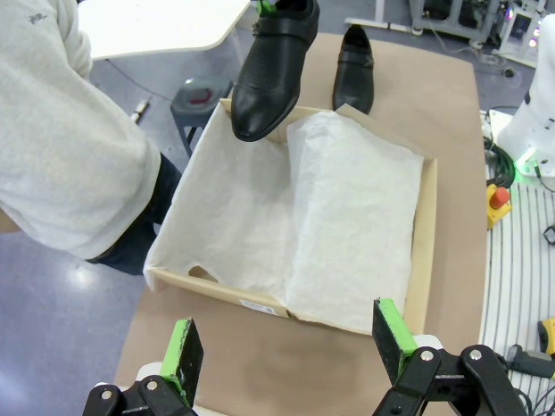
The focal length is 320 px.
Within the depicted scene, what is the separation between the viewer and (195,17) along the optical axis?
0.916m

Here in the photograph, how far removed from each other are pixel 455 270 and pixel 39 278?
220.5 centimetres

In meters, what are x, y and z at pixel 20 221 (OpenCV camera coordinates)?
(-0.488, 0.025, 0.477)

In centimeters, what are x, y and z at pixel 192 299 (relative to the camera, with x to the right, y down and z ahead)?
(-14.9, 15.9, 53.9)

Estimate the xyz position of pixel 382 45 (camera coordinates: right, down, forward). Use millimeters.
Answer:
(282, -441, 770)

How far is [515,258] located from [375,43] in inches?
25.75

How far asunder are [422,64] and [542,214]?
50.3cm

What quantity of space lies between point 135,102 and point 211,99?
1.023m

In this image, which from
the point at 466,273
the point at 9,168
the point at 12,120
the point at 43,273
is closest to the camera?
the point at 12,120

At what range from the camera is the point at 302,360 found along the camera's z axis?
1.559 ft

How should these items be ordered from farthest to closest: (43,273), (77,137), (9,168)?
(43,273) → (77,137) → (9,168)

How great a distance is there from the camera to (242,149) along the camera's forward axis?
25.27 inches

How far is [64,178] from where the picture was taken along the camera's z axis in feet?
1.506

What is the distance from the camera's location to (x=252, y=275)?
0.544m

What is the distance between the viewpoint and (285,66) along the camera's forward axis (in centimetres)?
37.2

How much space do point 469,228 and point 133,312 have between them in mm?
1559

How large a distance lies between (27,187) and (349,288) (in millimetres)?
523

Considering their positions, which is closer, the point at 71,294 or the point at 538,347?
the point at 538,347

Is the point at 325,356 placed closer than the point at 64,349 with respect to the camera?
Yes

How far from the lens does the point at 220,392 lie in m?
0.464

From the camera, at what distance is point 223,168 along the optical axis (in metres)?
0.589

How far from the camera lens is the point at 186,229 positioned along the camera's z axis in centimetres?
50.2

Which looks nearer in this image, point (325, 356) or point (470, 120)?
point (325, 356)
